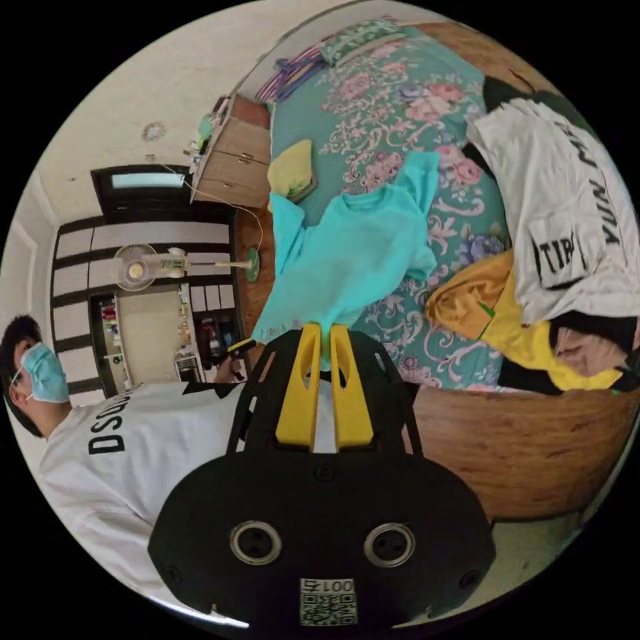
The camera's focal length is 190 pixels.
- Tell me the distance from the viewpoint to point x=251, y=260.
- 2.9 meters
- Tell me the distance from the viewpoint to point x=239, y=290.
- 3.6 meters
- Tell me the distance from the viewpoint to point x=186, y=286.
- 2.9 meters
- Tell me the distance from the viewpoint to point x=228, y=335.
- 3.6 meters
